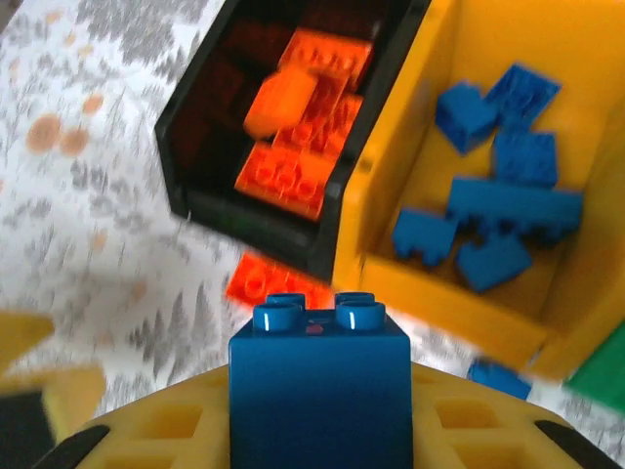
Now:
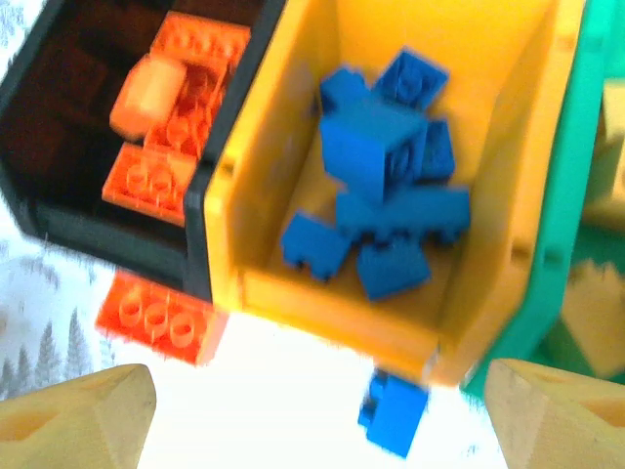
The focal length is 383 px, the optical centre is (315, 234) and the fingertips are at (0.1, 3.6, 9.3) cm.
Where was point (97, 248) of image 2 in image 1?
[231, 229]
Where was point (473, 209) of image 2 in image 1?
[585, 208]
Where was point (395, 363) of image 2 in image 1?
[499, 351]
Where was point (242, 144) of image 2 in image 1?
[381, 144]
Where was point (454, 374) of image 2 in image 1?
[560, 368]
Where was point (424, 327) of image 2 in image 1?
[529, 319]
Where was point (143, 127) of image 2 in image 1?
[274, 128]
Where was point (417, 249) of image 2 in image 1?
[521, 244]
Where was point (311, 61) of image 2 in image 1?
[433, 75]
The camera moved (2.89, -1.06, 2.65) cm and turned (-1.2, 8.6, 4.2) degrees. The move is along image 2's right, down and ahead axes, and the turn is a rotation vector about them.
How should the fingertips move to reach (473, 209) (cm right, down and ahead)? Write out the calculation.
In image 1: (585, 208)
Lens distortion: too large to triangulate
Depth by eye ≈ 19.9 cm
Right of the camera = (x - centre x) × depth / focal length = (473 - 315) × 19.9 / 383 = 8.2 cm
Down from the camera = (y - centre y) × depth / focal length = (209 - 234) × 19.9 / 383 = -1.3 cm
Offset = (right, down, depth) - fingertips = (8.2, -1.3, 19.9) - (0.1, 3.6, 9.3) = (8.1, -4.9, 10.6) cm
Between the fingers? no
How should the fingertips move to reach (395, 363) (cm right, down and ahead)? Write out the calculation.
In image 1: (499, 351)
Lens distortion: small
Corrected for the turn = (499, 351) rotated by (1.2, -8.6, -4.2) degrees = (439, 325)
Disparity in x = 439 - 395 = 44 px
Pixels from centre = 439 - 315 = 124 px
Depth = (focal length × move right - pixels from centre × move ahead) / disparity = (383 × 2.89 - 124 × 2.65) / 44 = (1106.87 - 328.6) / 44 = 778.27 / 44 = 17.7 cm
Right of the camera = (x - centre x) × depth / focal length = (395 - 315) × 17.7 / 383 = 3.7 cm
Down from the camera = (y - centre y) × depth / focal length = (363 - 234) × 17.7 / 383 = 6.0 cm
Offset = (right, down, depth) - fingertips = (3.7, 6.0, 17.7) - (0.1, 3.6, 9.3) = (3.6, 2.4, 8.4) cm
Between the fingers? no
